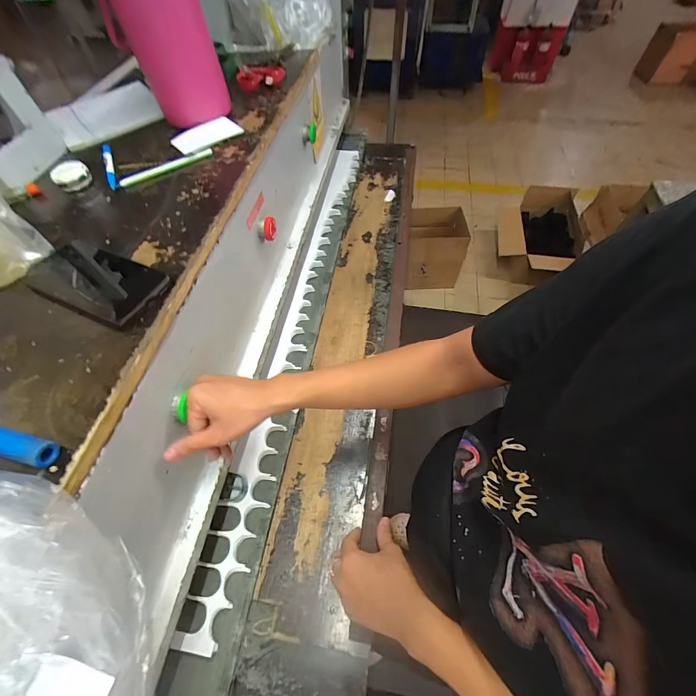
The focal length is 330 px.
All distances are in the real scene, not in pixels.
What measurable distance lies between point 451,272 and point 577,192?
80.4 cm

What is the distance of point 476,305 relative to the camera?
1.98 m

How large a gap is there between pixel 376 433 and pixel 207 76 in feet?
2.29

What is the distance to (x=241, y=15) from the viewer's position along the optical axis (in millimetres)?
855

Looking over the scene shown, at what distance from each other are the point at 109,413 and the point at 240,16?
107.8cm

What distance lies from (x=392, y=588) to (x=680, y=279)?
39.6cm

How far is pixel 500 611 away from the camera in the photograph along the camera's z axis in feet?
1.02

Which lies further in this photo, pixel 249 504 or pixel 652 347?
pixel 249 504

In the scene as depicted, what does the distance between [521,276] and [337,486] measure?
1.78 m

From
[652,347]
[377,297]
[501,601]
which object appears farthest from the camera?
[377,297]

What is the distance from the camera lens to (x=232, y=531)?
50.3 cm

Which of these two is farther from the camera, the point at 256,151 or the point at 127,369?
the point at 256,151

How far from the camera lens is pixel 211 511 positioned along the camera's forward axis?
45.4cm

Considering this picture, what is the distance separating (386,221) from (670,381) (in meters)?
0.79

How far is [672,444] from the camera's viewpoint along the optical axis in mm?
201

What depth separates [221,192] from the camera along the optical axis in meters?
0.46

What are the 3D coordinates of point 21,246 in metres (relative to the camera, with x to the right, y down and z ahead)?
(-0.365, -0.113, 0.372)

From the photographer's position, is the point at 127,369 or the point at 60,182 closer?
the point at 127,369

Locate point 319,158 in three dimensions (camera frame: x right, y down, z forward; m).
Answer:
(-0.078, -0.521, 0.915)

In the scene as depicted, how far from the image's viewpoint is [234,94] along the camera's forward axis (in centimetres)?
61.7

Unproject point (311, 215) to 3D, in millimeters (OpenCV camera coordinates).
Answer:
(-92, -336, 843)

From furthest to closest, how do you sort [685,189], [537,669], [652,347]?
[685,189]
[537,669]
[652,347]

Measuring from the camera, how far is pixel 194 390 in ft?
1.21
